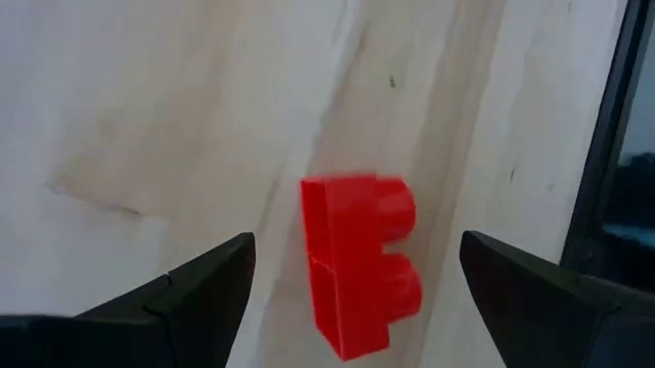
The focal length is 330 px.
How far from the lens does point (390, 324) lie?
14.9 cm

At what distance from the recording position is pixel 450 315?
15.6cm

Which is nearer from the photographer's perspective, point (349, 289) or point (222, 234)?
point (349, 289)

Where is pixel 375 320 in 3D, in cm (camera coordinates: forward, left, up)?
(11.3, -1.5, -4.6)

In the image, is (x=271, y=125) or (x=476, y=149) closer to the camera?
(x=271, y=125)

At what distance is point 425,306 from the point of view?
15.3 cm

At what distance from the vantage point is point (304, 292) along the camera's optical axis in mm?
141

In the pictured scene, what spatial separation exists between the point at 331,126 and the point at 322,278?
6.2 cm

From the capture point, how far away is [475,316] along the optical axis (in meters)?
0.16

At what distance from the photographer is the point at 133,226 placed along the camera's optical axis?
0.407 ft

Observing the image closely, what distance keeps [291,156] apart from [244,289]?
0.195ft

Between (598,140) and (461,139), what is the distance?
8.3 centimetres

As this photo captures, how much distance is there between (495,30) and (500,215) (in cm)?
8.9

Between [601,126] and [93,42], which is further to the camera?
[601,126]

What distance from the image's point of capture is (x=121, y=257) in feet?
0.41

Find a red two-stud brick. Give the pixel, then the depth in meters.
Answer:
(359, 261), 0.111 meters

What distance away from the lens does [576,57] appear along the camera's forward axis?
16.9cm

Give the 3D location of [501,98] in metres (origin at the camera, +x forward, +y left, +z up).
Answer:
(0.160, -0.083, 0.043)
